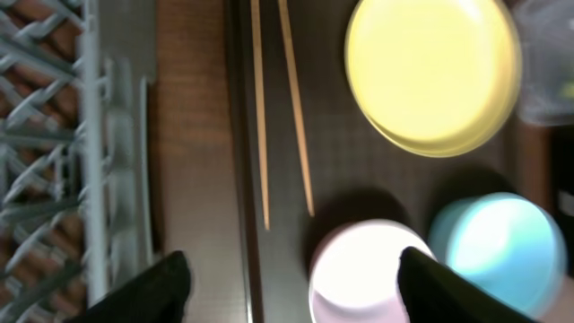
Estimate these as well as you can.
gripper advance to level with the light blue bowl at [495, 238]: 169 mm.
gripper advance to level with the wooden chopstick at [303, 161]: 178 mm.
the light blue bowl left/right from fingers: Right: 218 mm.
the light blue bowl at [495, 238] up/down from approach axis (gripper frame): Down: 134 mm.
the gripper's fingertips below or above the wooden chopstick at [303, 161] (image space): Below.
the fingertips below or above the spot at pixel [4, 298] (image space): Above.
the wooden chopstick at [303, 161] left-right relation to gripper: Right.
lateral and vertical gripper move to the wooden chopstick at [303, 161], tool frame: Right: 14 mm, down: 49 mm.
